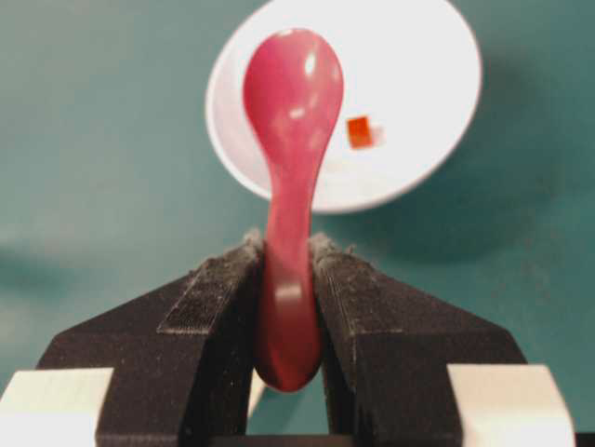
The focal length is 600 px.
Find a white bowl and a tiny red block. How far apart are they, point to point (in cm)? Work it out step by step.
White bowl: pixel (418, 56), depth: about 36.6 cm
Tiny red block: pixel (360, 131), depth: about 37.5 cm
Offset in the image plane: about 5.6 cm
Depth offset = 37.5 - 36.6 = 0.9 cm
Distance = sqrt(offset in the image plane^2 + depth offset^2) = sqrt(5.6^2 + 0.9^2) = 5.7 cm
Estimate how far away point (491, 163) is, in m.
0.372
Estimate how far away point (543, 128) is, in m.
0.372
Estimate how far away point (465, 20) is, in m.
0.415
